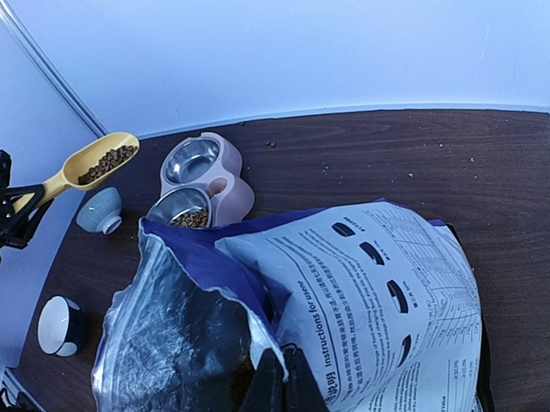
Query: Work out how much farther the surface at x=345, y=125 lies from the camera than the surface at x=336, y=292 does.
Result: ~38.5 centimeters
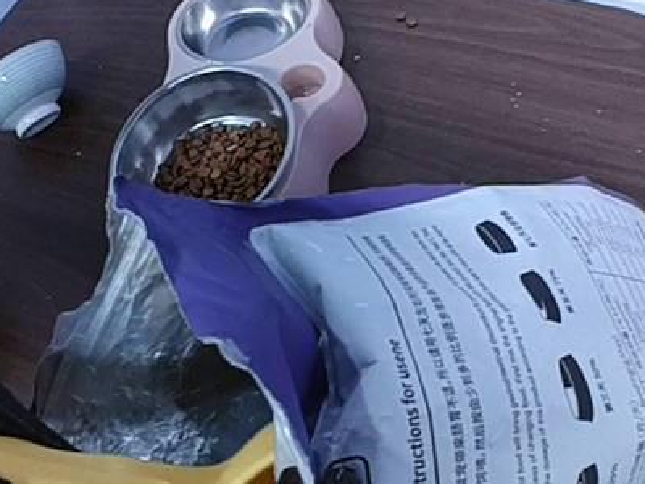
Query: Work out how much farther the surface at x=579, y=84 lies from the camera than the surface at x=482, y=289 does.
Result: ~27.3 centimeters
